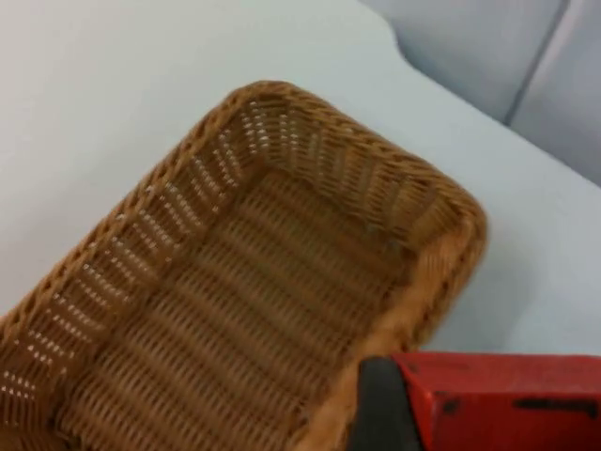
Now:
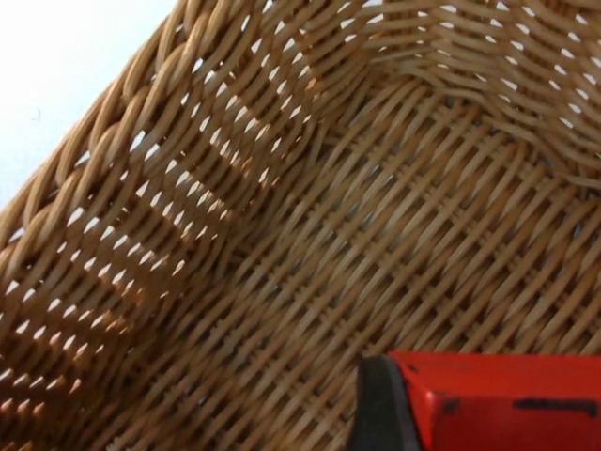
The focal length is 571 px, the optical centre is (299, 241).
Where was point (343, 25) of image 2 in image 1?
[250, 146]
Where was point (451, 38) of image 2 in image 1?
[297, 154]
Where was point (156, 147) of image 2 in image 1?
[174, 187]
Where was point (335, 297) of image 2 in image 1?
[247, 261]
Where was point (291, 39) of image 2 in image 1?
[229, 150]
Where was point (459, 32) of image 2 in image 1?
[299, 151]
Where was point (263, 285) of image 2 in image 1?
[213, 257]
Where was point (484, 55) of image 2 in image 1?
[309, 161]
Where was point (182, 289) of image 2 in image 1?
[174, 259]
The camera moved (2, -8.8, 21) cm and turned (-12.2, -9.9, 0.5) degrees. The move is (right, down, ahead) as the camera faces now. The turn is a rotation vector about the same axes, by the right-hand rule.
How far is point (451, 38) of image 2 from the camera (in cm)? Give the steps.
Match in image 1: (297, 154)
Lens distortion: small
With the camera's turn undone = (297, 154) rotated by (12.2, 9.9, -0.5) degrees = (398, 20)
Disparity in x = 398 - 451 = -53 px
Pixels from centre = 398 - 299 = 99 px
Depth = (focal length * move right - pixels from centre * move ahead) / disparity = (571 * 2 - 99 * 21) / (-53) = (1142 - 2079) / (-53) = -937 / (-53) = 17.7 cm
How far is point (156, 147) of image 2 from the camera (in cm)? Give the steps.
Match in image 1: (174, 187)
Lens distortion: small
With the camera's turn undone = (174, 187) rotated by (12.2, 9.9, -0.5) degrees = (271, 63)
Disparity in x = 271 - 156 = 115 px
Pixels from centre = 271 - 299 = -28 px
Depth = (focal length * move right - pixels from centre * move ahead) / disparity = (571 * 2 - (-28) * 21) / 115 = (1142 - (-588)) / 115 = 1730 / 115 = 15.0 cm
